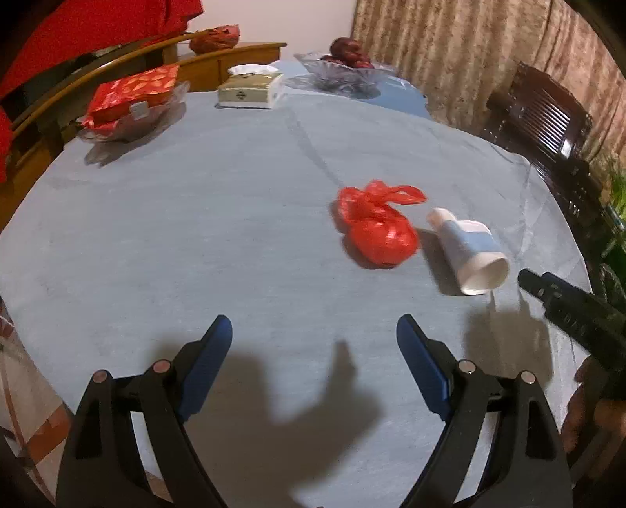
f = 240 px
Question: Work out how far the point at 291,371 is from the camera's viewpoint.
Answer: 5.8 in

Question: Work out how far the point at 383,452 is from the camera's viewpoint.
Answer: 4.5 in

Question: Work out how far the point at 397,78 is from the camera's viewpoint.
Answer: 29.2 in

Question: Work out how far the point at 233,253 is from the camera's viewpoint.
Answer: 7.9 in

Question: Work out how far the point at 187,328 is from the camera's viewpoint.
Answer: 6.2 in

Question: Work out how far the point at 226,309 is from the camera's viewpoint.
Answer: 6.7 in

